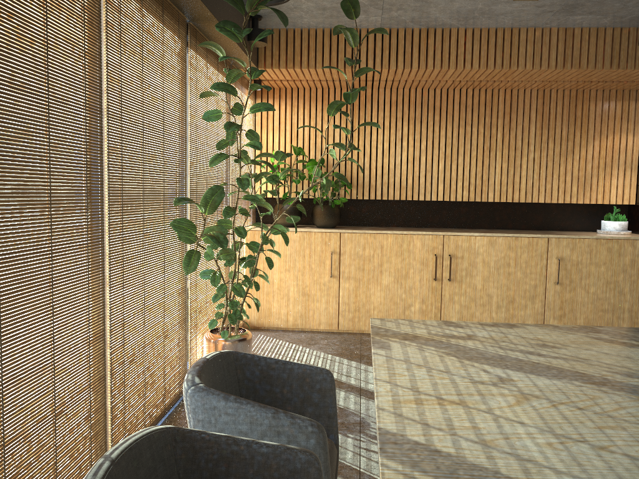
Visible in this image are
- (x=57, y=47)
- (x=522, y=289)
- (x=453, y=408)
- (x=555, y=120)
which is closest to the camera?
(x=453, y=408)

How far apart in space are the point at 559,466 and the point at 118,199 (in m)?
2.66

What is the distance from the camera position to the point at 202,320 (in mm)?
5077

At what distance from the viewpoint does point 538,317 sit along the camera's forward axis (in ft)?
21.7

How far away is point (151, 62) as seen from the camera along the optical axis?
3.71 m

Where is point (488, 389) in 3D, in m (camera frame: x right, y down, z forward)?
(0.68, 0.61, 2.24)

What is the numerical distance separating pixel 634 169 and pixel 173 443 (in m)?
6.98

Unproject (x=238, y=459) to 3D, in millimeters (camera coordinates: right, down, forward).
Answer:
(-272, 739, 1860)

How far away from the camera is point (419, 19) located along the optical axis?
18.5 feet

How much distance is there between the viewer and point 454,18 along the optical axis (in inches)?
220

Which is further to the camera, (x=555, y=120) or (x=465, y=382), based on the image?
(x=555, y=120)

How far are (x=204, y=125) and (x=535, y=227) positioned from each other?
4626 mm

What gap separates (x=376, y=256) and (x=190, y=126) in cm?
299

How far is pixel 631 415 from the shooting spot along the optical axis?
200cm

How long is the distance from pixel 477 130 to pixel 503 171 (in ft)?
2.04

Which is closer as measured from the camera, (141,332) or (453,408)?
(453,408)

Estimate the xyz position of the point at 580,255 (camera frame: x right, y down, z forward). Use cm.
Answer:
(307, 19, 651)

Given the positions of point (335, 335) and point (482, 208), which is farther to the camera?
point (482, 208)

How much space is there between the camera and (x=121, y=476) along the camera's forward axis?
62.0 inches

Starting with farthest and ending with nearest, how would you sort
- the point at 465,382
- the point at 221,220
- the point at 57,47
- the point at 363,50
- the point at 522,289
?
1. the point at 522,289
2. the point at 363,50
3. the point at 221,220
4. the point at 57,47
5. the point at 465,382

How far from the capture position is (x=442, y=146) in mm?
7122

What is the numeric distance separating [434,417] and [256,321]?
16.7 ft

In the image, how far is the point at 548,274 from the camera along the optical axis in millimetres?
6560
